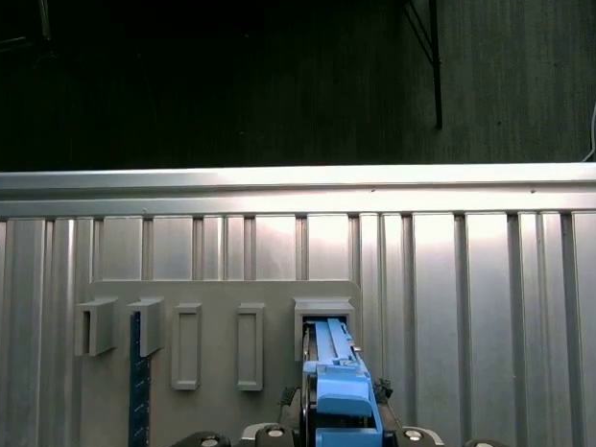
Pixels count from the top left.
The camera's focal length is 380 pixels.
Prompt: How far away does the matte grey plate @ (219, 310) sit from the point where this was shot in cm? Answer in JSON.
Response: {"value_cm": 27.3}

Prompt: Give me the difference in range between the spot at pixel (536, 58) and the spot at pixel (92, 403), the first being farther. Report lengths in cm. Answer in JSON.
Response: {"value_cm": 82.6}

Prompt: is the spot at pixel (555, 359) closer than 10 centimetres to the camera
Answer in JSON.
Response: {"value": false}

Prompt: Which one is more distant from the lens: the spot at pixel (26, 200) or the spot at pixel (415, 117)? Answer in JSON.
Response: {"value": "spot at pixel (415, 117)"}

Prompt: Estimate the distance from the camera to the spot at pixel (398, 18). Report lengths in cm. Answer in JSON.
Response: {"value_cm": 110.5}

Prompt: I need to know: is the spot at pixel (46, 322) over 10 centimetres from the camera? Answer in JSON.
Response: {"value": true}

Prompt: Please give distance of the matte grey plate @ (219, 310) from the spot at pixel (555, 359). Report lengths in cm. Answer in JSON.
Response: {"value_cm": 25.4}

